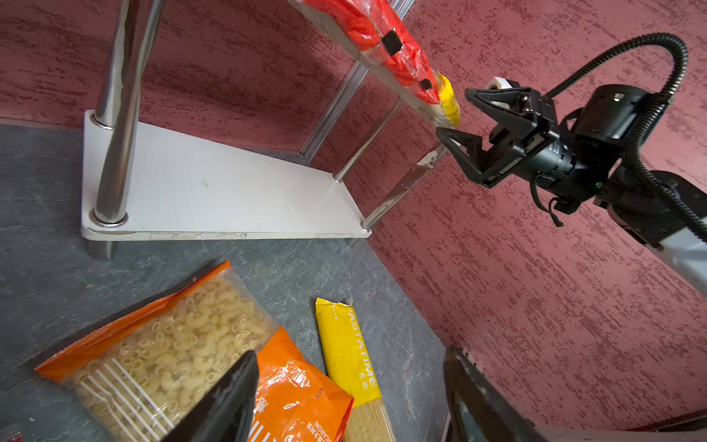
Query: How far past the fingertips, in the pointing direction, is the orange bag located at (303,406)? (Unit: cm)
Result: 11.2cm more.
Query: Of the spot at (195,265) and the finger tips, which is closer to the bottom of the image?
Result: The finger tips are nearer the bottom of the image than the spot at (195,265).
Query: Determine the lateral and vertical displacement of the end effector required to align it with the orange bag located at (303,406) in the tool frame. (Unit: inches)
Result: It's 2.2in left and 9.1in down in the gripper's frame.
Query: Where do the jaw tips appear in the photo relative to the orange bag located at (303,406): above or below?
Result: The jaw tips appear above the orange bag located at (303,406) in the photo.
